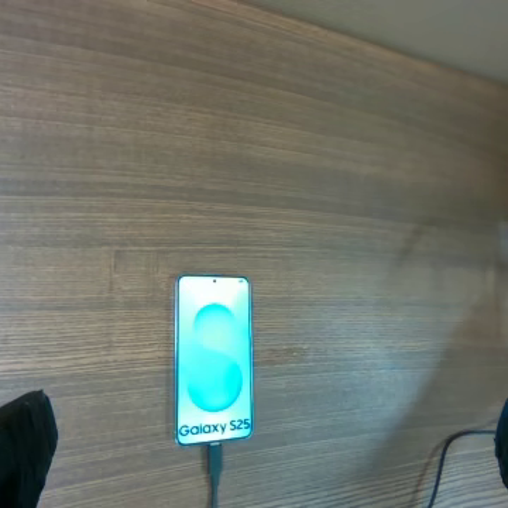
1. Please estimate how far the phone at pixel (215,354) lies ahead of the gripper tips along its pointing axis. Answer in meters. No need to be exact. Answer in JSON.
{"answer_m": 0.26}
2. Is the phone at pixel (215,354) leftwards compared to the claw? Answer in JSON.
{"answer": true}
